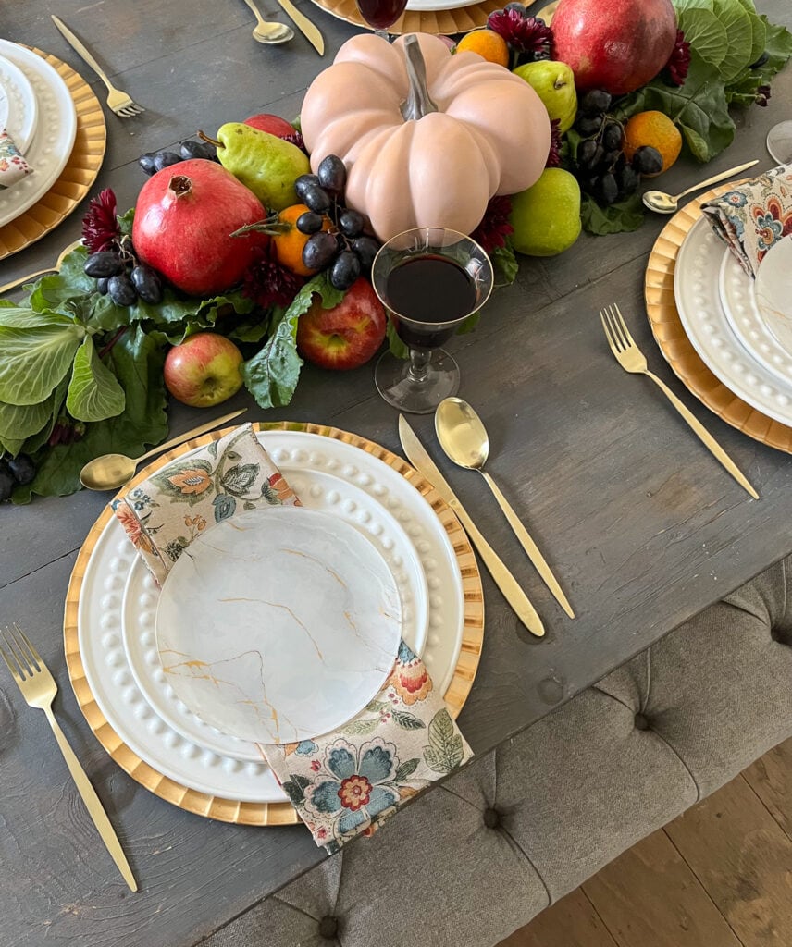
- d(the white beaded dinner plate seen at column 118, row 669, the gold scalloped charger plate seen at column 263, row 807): 149 mm
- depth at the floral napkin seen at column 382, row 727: 702 mm
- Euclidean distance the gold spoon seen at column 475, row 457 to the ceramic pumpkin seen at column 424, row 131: 273 mm
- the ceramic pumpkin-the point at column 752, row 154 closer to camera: the ceramic pumpkin
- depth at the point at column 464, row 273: 819 mm
